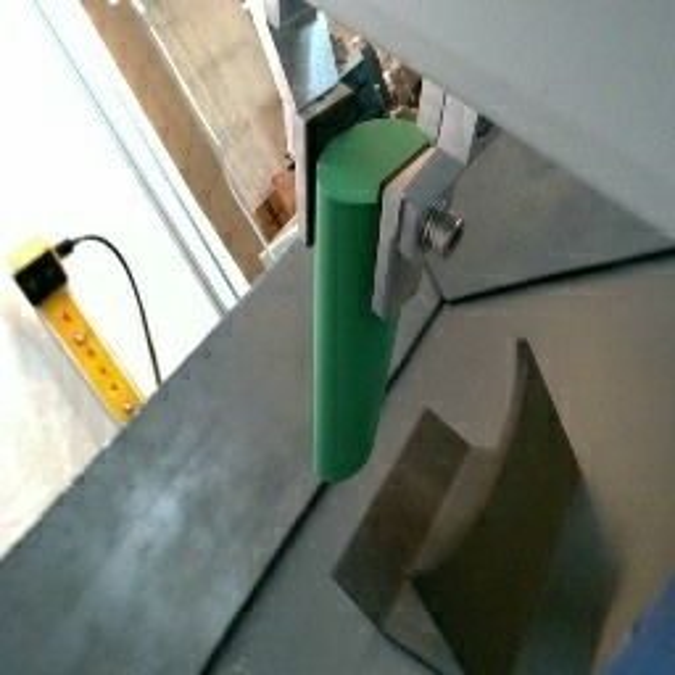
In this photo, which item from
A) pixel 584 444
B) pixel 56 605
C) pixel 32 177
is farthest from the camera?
pixel 32 177

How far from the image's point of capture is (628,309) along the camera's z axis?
0.306 meters

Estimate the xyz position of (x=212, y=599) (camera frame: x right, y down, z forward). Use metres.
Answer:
(-0.103, 0.171, 0.360)

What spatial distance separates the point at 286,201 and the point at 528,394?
273.9 cm

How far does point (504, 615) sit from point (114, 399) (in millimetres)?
455

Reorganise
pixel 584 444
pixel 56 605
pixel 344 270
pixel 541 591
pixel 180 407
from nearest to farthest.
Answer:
pixel 344 270, pixel 541 591, pixel 584 444, pixel 56 605, pixel 180 407

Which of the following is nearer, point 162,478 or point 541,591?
point 541,591

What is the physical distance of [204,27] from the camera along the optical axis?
2.888 meters

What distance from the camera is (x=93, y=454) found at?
0.518m

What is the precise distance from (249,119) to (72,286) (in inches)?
109.81

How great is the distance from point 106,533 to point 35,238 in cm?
25.1

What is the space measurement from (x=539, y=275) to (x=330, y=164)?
344 millimetres

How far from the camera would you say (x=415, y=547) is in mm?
276

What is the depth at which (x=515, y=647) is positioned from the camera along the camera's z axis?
0.666ft

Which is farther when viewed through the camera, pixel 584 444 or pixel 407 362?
pixel 407 362

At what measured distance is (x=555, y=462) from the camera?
0.233 meters

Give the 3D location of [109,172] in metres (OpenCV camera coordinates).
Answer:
(-0.290, -0.166, 0.540)

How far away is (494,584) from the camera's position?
0.649ft

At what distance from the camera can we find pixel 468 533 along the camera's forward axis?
0.190 m

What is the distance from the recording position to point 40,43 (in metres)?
0.519

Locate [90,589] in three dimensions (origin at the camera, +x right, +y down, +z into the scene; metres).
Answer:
(-0.215, 0.168, 0.367)

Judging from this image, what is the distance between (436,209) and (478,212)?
1.307 feet

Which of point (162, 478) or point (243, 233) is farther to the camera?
point (243, 233)
